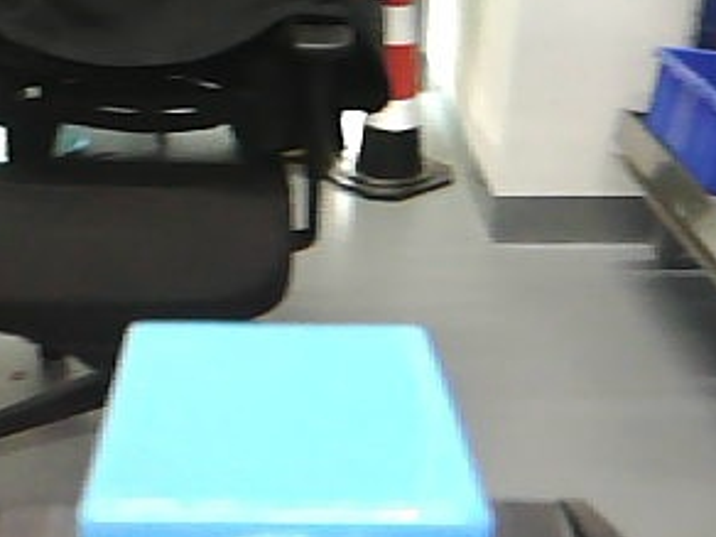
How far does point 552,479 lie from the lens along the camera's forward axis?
6.132ft

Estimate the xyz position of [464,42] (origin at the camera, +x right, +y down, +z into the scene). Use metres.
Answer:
(0.243, -0.517, 2.806)

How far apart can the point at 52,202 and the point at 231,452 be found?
5.440ft

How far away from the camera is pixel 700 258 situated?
197.1 cm

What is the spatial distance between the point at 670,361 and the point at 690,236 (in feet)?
0.918

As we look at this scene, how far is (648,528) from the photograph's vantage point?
177.5 centimetres

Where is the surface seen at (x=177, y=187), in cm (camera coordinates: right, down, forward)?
(-26.1, -11.7, 174.0)

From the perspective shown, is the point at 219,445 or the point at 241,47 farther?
the point at 241,47

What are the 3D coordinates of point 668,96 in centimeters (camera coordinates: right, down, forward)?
(53.5, -29.8, 215.6)

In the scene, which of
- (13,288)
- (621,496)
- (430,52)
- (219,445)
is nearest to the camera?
(219,445)

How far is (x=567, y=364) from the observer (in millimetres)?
2167

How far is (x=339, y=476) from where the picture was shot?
9.1cm

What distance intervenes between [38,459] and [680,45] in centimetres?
139.7

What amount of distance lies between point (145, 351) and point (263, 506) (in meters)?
0.026

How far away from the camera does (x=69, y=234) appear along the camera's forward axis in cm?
159.9

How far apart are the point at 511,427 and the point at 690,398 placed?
31.9 cm

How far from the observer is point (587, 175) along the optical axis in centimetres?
246.9

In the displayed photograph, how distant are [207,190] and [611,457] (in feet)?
2.476

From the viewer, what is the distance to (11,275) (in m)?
1.492

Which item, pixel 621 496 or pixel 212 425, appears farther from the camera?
pixel 621 496

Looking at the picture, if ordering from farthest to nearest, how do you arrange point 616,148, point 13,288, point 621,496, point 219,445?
point 616,148 > point 621,496 > point 13,288 > point 219,445

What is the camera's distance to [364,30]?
1.687 m

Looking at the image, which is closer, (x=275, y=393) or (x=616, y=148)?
(x=275, y=393)
